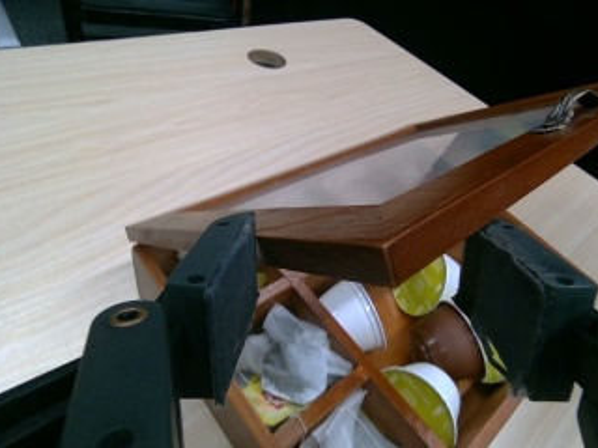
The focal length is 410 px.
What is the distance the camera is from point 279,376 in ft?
0.652

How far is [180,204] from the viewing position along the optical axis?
0.326 metres

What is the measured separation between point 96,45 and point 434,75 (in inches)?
17.63

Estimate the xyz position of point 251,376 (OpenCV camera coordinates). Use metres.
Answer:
(-0.024, 0.077, 0.206)

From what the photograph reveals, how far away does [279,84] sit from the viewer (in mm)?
482

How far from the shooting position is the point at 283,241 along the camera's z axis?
9.6 centimetres

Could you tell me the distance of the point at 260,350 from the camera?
211 mm

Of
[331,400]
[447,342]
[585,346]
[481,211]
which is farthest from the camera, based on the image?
[447,342]

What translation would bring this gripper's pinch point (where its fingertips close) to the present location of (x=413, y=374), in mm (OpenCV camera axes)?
(43, 72, 97)

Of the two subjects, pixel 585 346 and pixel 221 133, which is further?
pixel 221 133

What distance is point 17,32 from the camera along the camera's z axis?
5.159 feet

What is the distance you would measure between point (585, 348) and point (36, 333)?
26.6 cm

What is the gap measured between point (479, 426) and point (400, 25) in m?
1.184

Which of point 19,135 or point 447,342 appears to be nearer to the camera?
point 447,342

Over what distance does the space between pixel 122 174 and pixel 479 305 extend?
31.4cm

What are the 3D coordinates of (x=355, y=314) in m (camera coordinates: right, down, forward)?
(0.033, 0.052, 0.231)

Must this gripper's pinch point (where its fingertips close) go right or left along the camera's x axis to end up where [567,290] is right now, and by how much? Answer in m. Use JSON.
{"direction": "right", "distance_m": 0.024}

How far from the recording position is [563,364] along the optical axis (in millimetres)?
66

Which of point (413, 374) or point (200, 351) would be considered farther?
point (413, 374)

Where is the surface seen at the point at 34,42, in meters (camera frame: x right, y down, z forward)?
(-0.969, -0.670, 1.553)

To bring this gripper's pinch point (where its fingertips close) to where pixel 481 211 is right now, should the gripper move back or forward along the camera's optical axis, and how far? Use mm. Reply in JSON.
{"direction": "back", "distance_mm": 29}

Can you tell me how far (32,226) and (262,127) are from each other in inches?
8.60

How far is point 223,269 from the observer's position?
7.4 centimetres

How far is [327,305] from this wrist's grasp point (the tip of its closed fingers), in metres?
0.129

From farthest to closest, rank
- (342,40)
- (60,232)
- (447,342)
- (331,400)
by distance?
(342,40) > (60,232) > (447,342) > (331,400)

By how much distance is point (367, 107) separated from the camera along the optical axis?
1.604 feet

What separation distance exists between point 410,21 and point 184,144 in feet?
3.211
